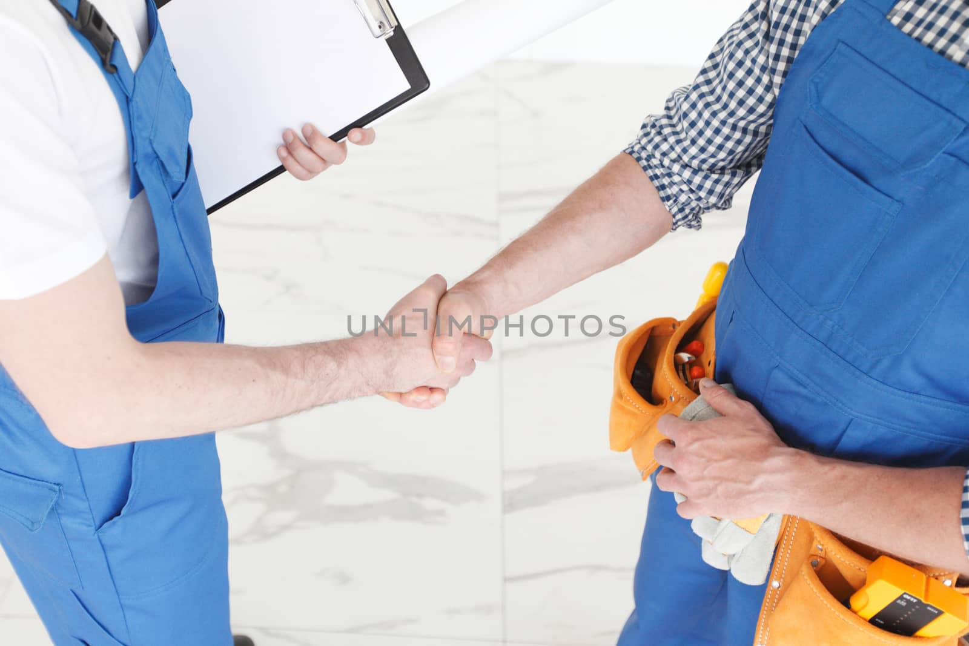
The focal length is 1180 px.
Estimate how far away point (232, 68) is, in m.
1.024
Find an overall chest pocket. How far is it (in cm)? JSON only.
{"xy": [817, 221], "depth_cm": 80.6}
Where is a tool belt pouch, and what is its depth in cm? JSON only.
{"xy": [664, 381], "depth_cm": 97.8}
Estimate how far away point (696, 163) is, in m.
0.940
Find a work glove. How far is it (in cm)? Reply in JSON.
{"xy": [728, 533], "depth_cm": 87.9}
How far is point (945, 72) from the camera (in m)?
0.734
